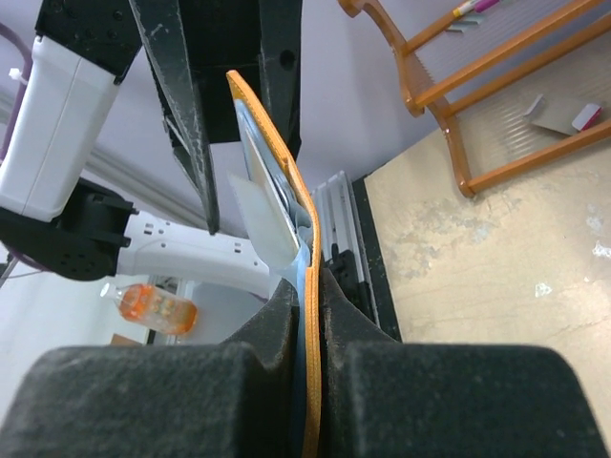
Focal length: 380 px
40 inches — is the spot at [431, 246] closer than that to the camera? True or false?
true

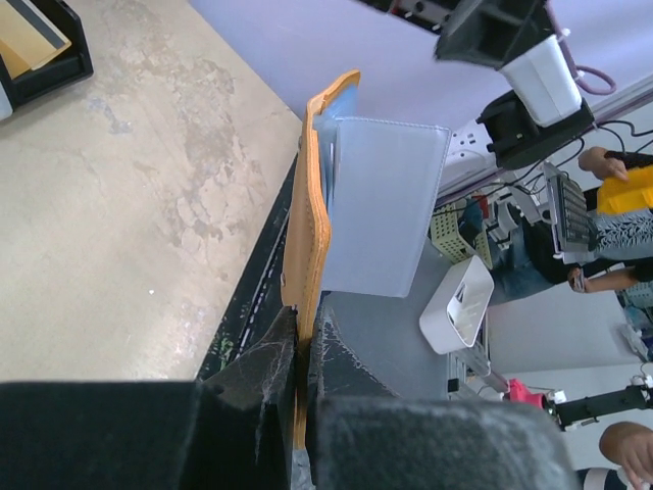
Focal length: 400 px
2 inches — is the spot at [127, 428] closer than that to the camera? True or false?
true

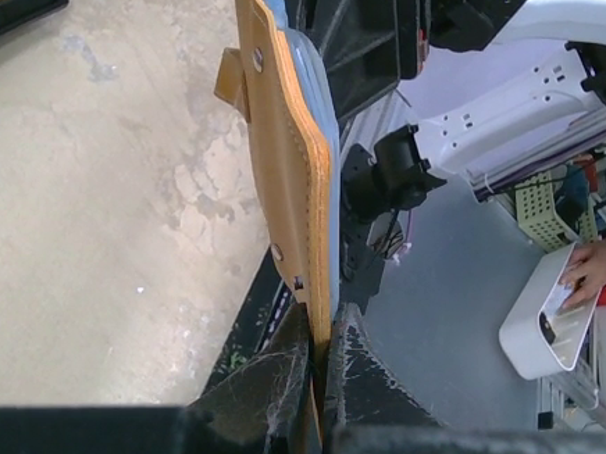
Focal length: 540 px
1.3 inches — is the spot at [236, 406] closer than that to the camera? True or false?
false

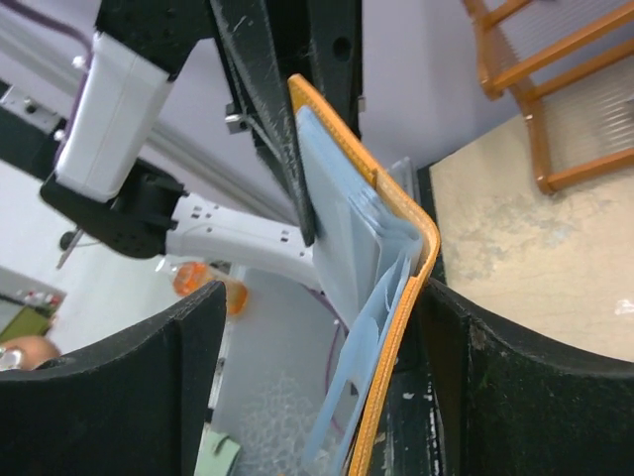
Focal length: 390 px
58 inches — is the spot at [95, 312] closer than that to the camera? True or false?
false

